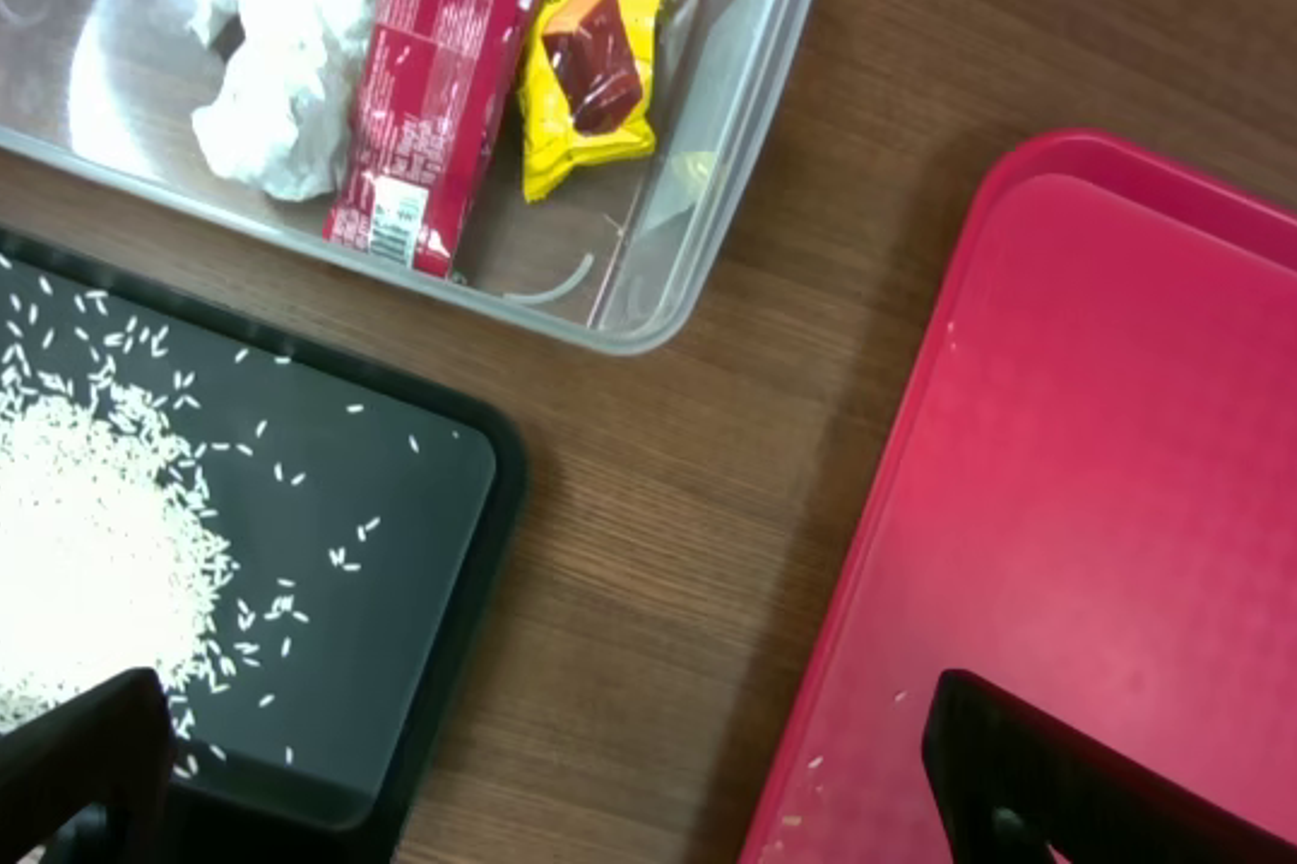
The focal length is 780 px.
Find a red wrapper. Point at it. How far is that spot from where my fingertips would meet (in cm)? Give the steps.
Where the fingertips would meet: pixel (548, 709), depth ≈ 9.5 cm
Red wrapper: pixel (443, 58), depth ≈ 24.9 cm
Ahead = object depth - fingertip depth = 24.9 - 9.5 = 15.4 cm
Right of the fingertips ≈ -3.5 cm
Down from the fingertips ≈ -15.3 cm
Total distance = √(ahead² + right² + down²) = √(15.4² + (-3.5)² + (-15.3)²) = 22.0 cm
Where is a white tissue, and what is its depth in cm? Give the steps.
Pixel: (273, 131)
Opposite edges: (225, 79), (350, 103)
Size in the image = √((350 - 225)² + (103 - 79)²) = 127 px
Real size ≈ 3.9 cm
Distance = focal length · real size / size in the image = 780 · 3.9 / 127 = 24.0 cm
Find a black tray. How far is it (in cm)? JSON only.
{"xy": [261, 812], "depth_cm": 29.2}
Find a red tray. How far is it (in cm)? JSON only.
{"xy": [1086, 559], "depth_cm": 32.9}
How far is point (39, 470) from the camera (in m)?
0.280
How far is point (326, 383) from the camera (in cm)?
29.1
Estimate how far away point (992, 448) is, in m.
0.323
